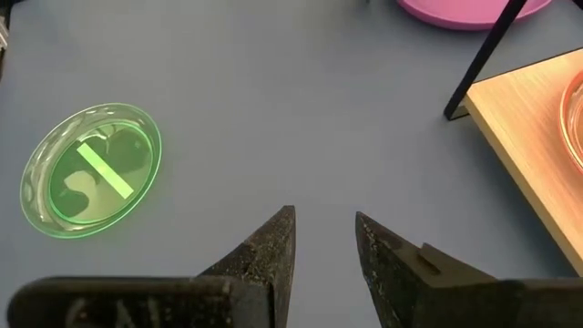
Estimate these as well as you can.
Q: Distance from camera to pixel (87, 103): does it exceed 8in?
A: Yep.
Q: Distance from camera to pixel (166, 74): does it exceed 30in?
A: Nope.
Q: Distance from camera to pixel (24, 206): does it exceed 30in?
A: Nope.
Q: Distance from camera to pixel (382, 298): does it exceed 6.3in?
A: Nope.
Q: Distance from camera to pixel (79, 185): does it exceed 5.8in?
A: Yep.
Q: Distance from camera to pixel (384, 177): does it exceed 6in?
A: Yep.
